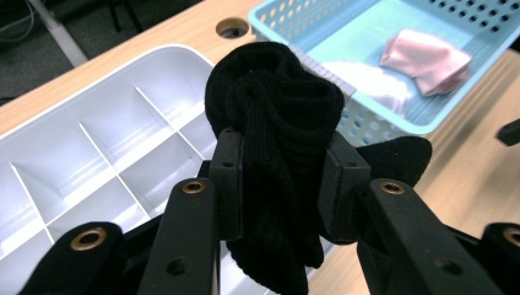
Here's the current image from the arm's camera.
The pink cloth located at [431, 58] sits 30.4 cm from the camera.
